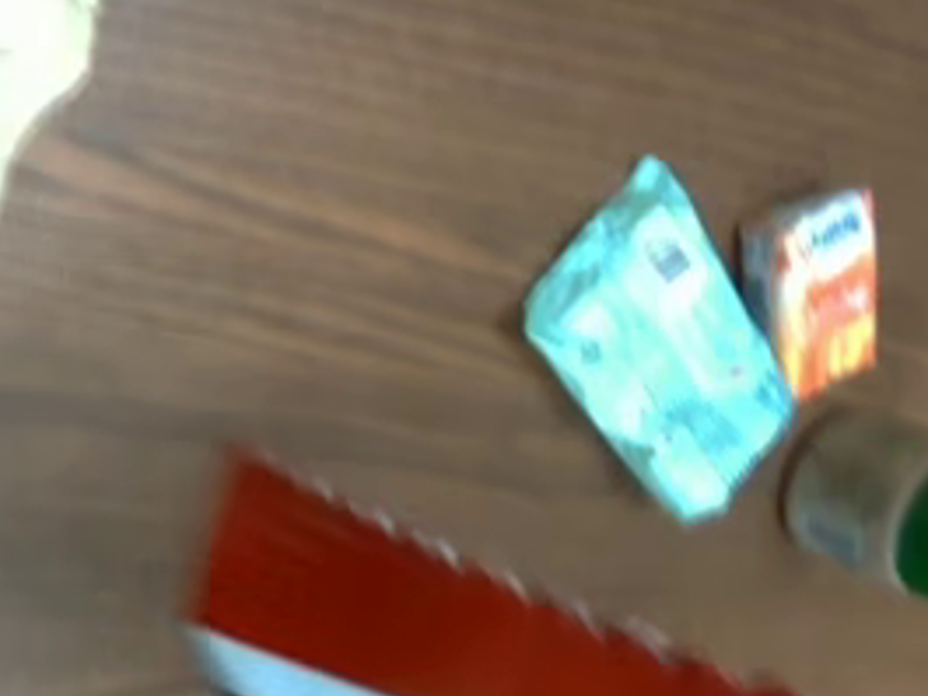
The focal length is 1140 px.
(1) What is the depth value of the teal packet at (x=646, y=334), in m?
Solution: 0.412
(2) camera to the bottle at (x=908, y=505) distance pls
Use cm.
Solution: 46.4
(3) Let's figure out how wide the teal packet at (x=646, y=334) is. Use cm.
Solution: 7.3
